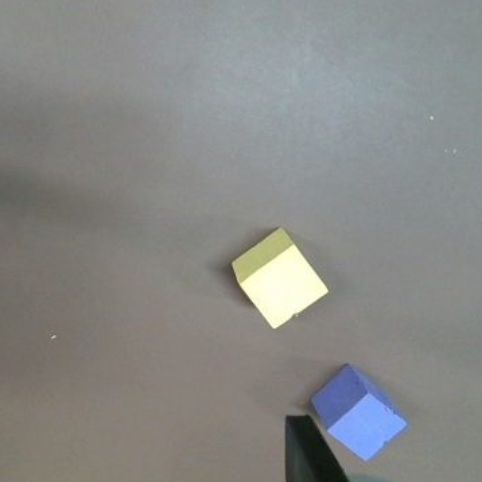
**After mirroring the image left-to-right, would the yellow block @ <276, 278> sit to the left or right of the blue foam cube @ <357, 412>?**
right

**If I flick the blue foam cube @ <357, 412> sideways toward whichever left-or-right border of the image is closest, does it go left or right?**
right

